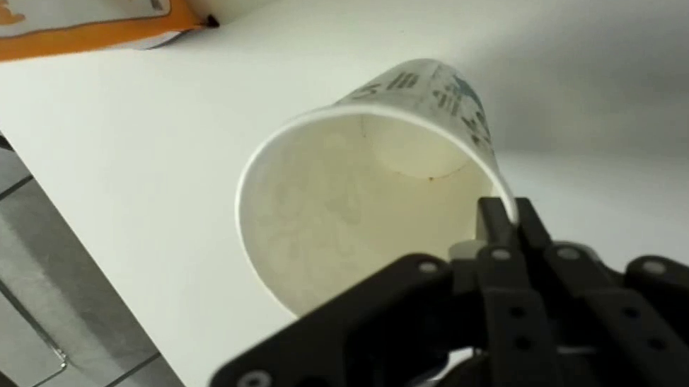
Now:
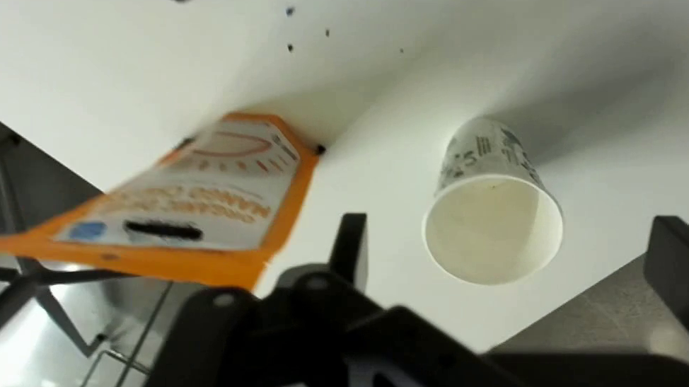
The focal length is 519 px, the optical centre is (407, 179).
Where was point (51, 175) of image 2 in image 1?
out of view
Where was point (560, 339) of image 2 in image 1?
out of view
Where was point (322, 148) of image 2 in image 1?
[213, 22]
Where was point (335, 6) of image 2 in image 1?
out of view
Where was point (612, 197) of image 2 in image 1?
hidden
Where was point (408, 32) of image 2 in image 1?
out of view
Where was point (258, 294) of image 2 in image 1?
[54, 198]
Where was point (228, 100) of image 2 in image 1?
out of view
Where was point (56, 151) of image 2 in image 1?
out of view
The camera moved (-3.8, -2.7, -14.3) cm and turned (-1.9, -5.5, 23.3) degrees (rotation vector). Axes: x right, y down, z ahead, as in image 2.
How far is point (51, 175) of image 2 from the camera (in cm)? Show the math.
Match in image 1: out of view, so can't triangulate
Estimated depth ≈ 146.0 cm
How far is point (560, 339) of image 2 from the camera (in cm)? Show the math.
Match in image 1: out of view, so can't triangulate
Estimated depth ≈ 157.7 cm
